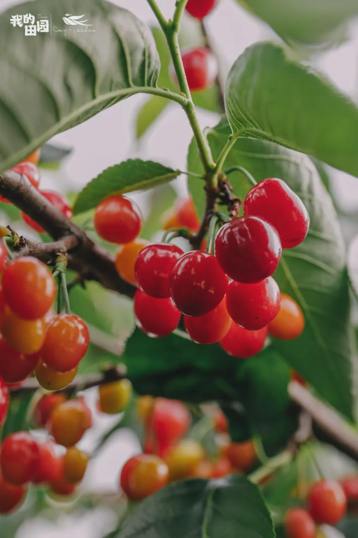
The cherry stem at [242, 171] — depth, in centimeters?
Somewhere near 23.2 cm.

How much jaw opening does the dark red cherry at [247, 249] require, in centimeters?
Maybe 1.8 cm.

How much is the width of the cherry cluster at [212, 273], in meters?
0.053 m

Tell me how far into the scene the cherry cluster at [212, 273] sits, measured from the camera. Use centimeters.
Depth: 20.0 cm.

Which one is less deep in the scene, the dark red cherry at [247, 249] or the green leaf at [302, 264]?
Looks like the dark red cherry.

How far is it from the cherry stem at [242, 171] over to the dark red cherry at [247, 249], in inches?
Around 2.1 in, point to point.

